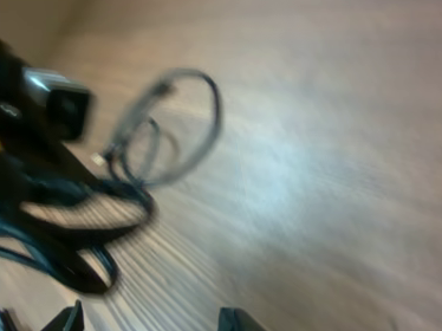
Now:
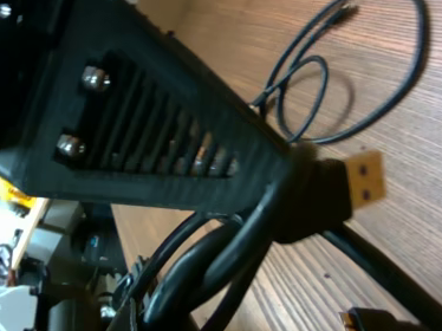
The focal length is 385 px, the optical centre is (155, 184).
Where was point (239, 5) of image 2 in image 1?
[85, 77]
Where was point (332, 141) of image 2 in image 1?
[165, 182]
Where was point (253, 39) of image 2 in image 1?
[98, 105]
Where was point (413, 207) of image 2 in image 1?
[221, 223]
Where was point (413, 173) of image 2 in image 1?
[219, 199]
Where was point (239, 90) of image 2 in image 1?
[89, 146]
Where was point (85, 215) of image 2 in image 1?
out of view
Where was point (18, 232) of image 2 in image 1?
out of view
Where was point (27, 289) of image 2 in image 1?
out of view
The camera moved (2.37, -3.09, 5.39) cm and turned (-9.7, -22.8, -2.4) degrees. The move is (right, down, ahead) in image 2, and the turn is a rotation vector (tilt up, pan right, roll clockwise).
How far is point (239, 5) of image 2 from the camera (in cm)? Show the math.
In image 1: (85, 77)
Lens distortion: small
With the camera's turn undone = (85, 77) rotated by (9.7, 22.8, 2.4) degrees = (248, 1)
Shift in x = 248 - 239 = 9 px, too small to triangulate
Depth by eye ~ 57.6 cm
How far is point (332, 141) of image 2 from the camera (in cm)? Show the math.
In image 1: (165, 182)
Lens distortion: small
With the camera's turn undone = (165, 182) rotated by (9.7, 22.8, 2.4) degrees = (332, 116)
Shift in y = 116 - 141 = -25 px
Pixels from centre = 116 - 184 = -68 px
Depth = (focal length * move down - pixels from centre * move ahead) / shift = (385 * (-3.09) - (-68) * 5.39) / (-25) = (-1189.65 - (-366.52)) / (-25) = -823.13 / (-25) = 32.9 cm
